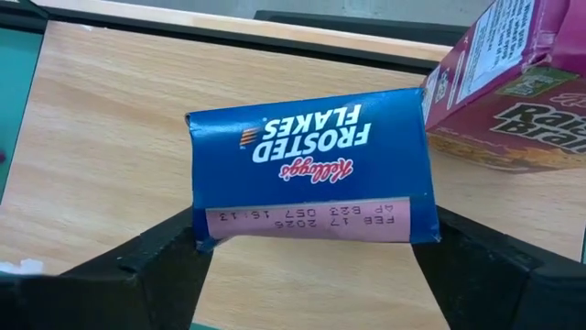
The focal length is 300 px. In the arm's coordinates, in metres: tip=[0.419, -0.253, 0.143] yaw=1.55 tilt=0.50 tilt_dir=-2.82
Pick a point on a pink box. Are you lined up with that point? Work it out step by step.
Pink box: pixel (513, 91)
Going straight down, the gripper lands at: (319, 216)
Gap right in the picture ≈ 0.063 m
Gap up in the picture ≈ 0.040 m
Picture right, in the arm's axes = (cos(yaw), sin(yaw)) = (cos(1.55), sin(1.55)) = (0.021, 1.000)
Picture up, in the arm's axes = (-sin(yaw), cos(yaw)) = (-1.000, 0.021)
Move = gap right × picture right + gap up × picture up = 0.063 × (0.021, 1.000) + 0.040 × (-1.000, 0.021) = (-0.039, 0.064) m
Goal = tip + move = (0.419, -0.253) + (-0.039, 0.064) = (0.380, -0.189) m
Length of the move = √((-0.039)² + 0.064²) = 0.075 m
Lined up (within 0.02 m)? 0.075 ≥ 0.02, so no
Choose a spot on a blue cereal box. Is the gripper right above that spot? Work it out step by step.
Blue cereal box: pixel (309, 174)
Going straight down, the gripper lands at: (319, 216)
Gap right in the picture ≈ 0.001 m
Gap up in the picture ≈ 0.012 m
Picture right, in the arm's axes = (cos(yaw), sin(yaw)) = (cos(1.55), sin(1.55)) = (0.021, 1.000)
Picture up, in the arm's axes = (-sin(yaw), cos(yaw)) = (-1.000, 0.021)
Move = gap right × picture right + gap up × picture up = 0.001 × (0.021, 1.000) + 0.012 × (-1.000, 0.021) = (-0.012, 0.001) m
Goal = tip + move = (0.419, -0.253) + (-0.012, 0.001) = (0.407, -0.252) m
Length of the move = √((-0.012)² + 0.001²) = 0.012 m
Lined up (within 0.02 m)? 0.012 < 0.02, so yes
